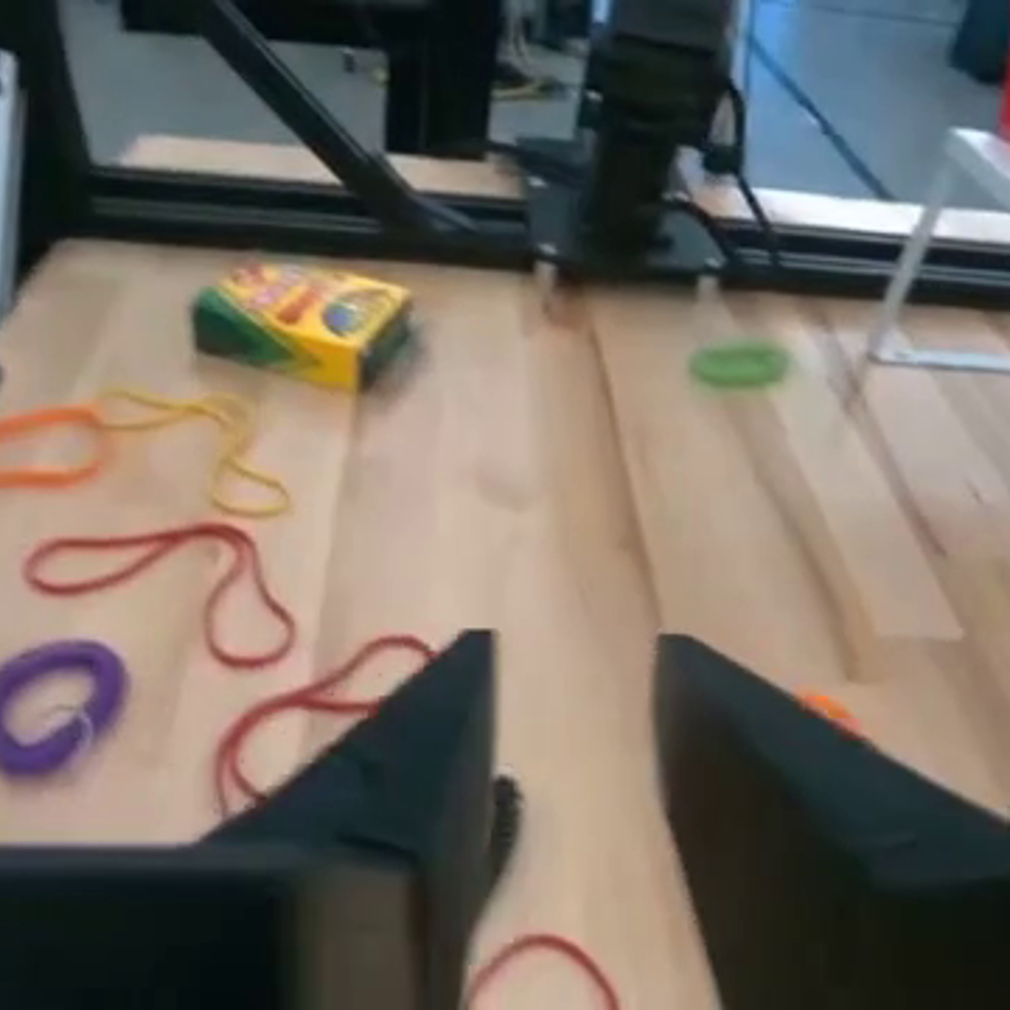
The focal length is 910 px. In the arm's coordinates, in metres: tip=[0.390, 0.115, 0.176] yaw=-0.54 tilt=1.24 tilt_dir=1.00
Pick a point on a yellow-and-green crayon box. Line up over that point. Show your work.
Yellow-and-green crayon box: at (318, 324)
Where the gripper would land: below the picture
Gap right in the picture ≈ -0.097 m
Gap up in the picture ≈ 0.355 m
Picture right, in the arm's axes = (cos(yaw), sin(yaw)) = (cos(-0.54), sin(-0.54)) = (0.858, -0.514)
Picture up, in the arm's axes = (-sin(yaw), cos(yaw)) = (0.514, 0.858)
Move = gap right · picture right + gap up · picture up = -0.097 · (0.858, -0.514) + 0.355 · (0.514, 0.858) = (0.099, 0.354) m
Goal = tip + move = (0.390, 0.115) + (0.099, 0.354) = (0.489, 0.469) m
Distance to move = √(0.099² + 0.354²) = 0.368 m
Lined up before the move (within 0.02 m)? 0.368 ≥ 0.02, so no
